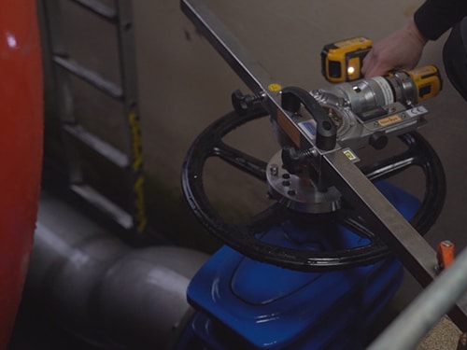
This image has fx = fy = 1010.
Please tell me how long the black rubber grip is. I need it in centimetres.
13
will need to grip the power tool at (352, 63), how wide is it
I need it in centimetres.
8
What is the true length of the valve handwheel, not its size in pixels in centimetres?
47
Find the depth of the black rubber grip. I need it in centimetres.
173
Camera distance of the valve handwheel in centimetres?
190
